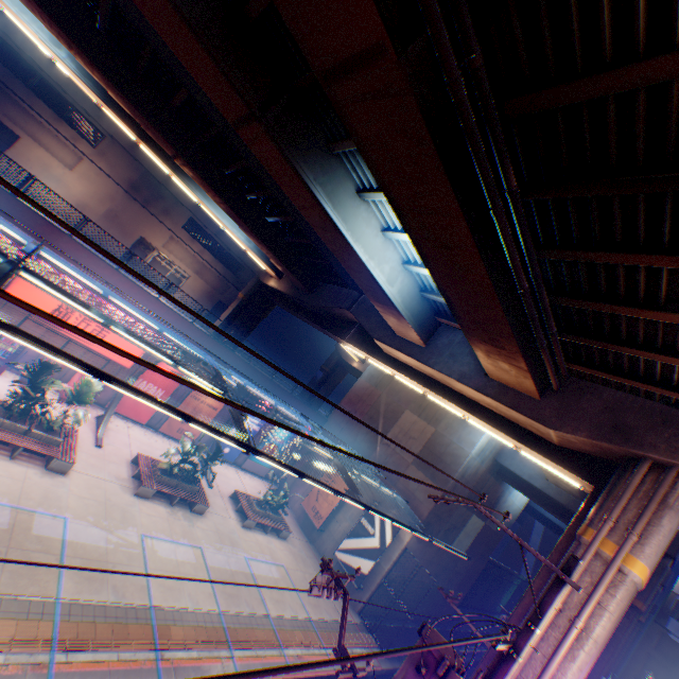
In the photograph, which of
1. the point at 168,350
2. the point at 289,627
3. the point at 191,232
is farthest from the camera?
the point at 191,232

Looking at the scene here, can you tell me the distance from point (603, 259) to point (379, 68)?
588 centimetres

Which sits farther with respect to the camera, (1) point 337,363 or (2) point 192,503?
(1) point 337,363

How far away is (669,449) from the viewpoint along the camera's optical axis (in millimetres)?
9289

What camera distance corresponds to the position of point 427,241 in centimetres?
852

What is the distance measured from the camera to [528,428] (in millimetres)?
12672

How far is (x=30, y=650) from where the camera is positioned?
830 cm

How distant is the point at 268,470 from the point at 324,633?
13.5m

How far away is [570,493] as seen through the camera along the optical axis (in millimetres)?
21219

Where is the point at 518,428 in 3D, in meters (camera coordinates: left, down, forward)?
(-6.92, 3.43, 13.13)

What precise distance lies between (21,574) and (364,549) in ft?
57.3

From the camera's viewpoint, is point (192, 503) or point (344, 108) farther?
point (192, 503)

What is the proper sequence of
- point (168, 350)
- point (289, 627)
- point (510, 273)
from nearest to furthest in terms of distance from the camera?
point (510, 273)
point (289, 627)
point (168, 350)

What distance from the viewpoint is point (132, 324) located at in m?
19.6

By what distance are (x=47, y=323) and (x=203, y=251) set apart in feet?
80.0

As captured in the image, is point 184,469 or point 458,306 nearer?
point 458,306

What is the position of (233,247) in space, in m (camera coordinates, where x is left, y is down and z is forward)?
(12.91, -11.23, 41.53)

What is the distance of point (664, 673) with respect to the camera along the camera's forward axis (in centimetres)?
2725

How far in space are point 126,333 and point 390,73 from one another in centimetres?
971

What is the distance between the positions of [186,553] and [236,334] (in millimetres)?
20879

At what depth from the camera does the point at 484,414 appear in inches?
558

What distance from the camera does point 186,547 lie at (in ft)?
49.6

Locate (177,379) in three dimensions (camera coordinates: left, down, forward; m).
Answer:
(1.09, 0.27, 2.29)
